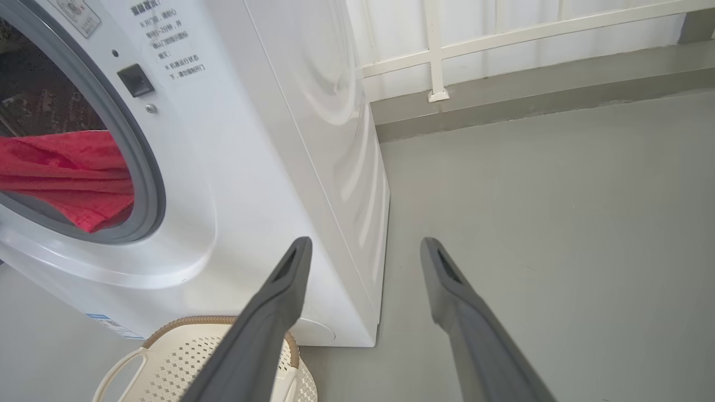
- Judge whether the spot at 647,355 lies more than 21 centimeters away from the camera.
(A) Yes (B) No
- (A)
- What's the depth of the spot at 104,104 in this frame?
(A) 22.9 centimeters (B) 40.6 centimeters
- (A)
- Looking at this photo, would you say the spot at 228,359 is nearer to the camera than the spot at 512,179?
(A) Yes (B) No
- (A)
- Any idea how far the spot at 104,104 is from the spot at 647,355?
(A) 71.0 centimeters (B) 46.1 centimeters
- (A)
- depth from camera for the spot at 361,272
(A) 65.3 centimeters (B) 100.8 centimeters (C) 42.3 centimeters (D) 27.4 centimeters
- (C)
